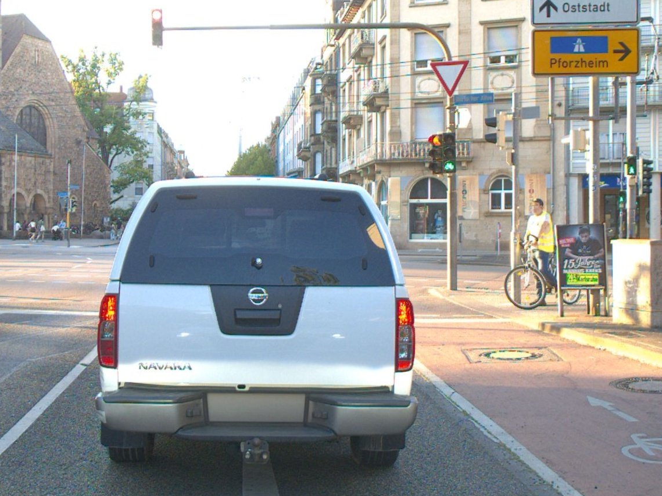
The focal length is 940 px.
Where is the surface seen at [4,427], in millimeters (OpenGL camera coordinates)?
(-2348, -1232, -6665)

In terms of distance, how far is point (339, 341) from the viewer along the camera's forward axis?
5028 mm

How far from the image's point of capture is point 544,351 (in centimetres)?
1068

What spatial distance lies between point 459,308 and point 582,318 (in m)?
3.45

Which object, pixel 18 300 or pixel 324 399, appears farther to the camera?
pixel 18 300

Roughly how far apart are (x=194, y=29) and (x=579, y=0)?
10.6 m

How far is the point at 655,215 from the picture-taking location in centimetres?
4799

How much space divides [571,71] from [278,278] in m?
9.39

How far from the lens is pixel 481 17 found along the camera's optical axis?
1972 inches

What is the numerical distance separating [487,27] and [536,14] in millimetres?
37902

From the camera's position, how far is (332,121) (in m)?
75.2

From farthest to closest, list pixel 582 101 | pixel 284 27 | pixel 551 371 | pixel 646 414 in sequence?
pixel 582 101 → pixel 284 27 → pixel 551 371 → pixel 646 414

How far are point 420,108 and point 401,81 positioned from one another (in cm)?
176

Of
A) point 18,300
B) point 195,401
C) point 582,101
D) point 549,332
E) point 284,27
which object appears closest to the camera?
point 195,401

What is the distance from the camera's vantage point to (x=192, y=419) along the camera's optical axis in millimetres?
4923

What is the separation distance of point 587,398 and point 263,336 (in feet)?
13.2

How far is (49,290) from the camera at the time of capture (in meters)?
18.9

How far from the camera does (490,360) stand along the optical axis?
33.9ft

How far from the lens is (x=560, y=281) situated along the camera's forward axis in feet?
52.5

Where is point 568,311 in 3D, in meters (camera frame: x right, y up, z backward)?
(3.51, -0.89, -14.21)

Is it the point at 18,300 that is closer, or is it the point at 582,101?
the point at 18,300

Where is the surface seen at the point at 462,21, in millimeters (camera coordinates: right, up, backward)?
(7033, 11552, -50354)
